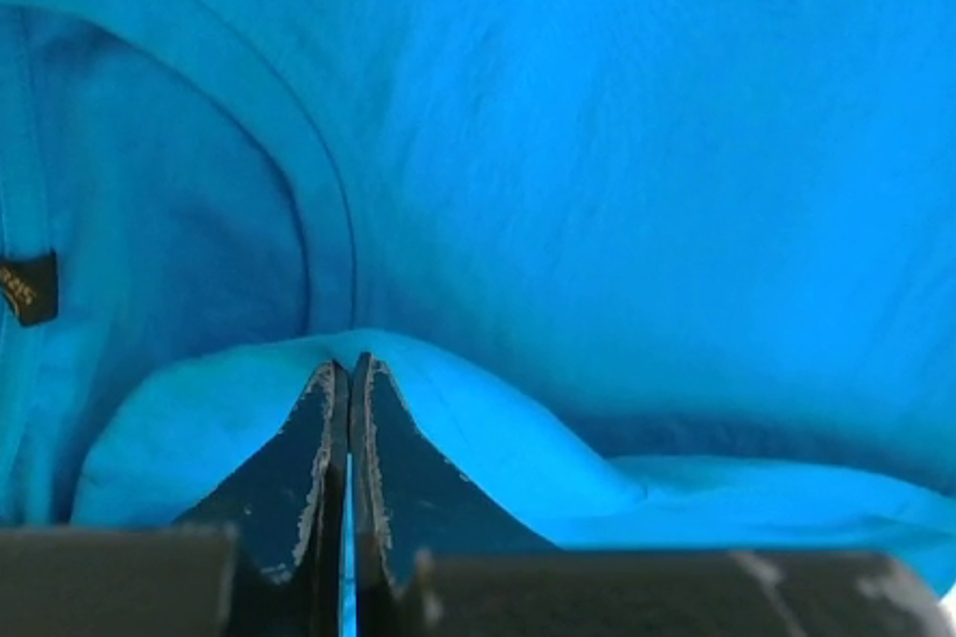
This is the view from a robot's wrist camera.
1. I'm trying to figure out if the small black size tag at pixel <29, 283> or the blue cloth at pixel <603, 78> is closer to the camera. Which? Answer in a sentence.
From the camera's viewpoint, the closer of the small black size tag at pixel <29, 283> and the blue cloth at pixel <603, 78> is the small black size tag.
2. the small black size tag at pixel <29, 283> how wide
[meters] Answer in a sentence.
For the small black size tag at pixel <29, 283>, the width is 0.012 meters.
